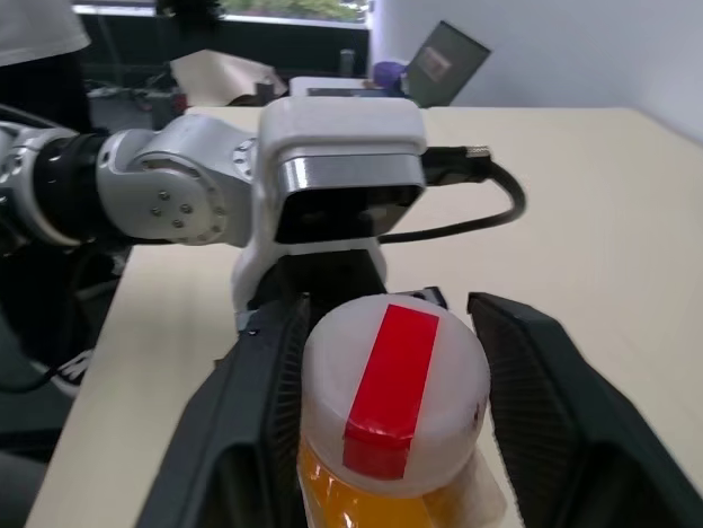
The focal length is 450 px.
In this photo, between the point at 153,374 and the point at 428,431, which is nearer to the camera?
the point at 428,431

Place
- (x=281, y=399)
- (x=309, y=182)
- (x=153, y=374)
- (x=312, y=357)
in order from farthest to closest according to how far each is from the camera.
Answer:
(x=153, y=374) → (x=309, y=182) → (x=312, y=357) → (x=281, y=399)

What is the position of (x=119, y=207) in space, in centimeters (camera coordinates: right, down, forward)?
(-12.6, -3.1, 23.8)

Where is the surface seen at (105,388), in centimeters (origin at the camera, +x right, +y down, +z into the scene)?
(-15.7, 8.0, 27.8)

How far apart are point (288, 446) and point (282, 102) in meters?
0.098

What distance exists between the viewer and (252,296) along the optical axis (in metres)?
0.188

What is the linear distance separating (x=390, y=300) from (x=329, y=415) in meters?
0.031

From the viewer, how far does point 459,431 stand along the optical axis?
0.082m

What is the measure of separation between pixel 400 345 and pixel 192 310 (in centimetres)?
28.4

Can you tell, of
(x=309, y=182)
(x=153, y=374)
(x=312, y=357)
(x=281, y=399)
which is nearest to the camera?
(x=281, y=399)

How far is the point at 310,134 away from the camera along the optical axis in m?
0.125

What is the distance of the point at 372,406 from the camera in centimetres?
8.1

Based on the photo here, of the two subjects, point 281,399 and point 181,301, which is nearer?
point 281,399

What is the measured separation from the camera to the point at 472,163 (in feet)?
0.533

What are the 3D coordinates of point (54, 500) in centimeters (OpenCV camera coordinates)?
(-15.4, 12.3, 22.6)

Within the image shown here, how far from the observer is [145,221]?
0.245 metres

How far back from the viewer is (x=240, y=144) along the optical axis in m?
0.242

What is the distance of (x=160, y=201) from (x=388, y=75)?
105.7 centimetres

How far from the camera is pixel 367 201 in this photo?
13.6cm

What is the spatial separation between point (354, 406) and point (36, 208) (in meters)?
0.245

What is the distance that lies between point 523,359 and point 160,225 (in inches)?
8.68

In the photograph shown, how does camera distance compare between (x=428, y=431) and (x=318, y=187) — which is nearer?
(x=428, y=431)

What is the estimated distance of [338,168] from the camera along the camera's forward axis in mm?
126
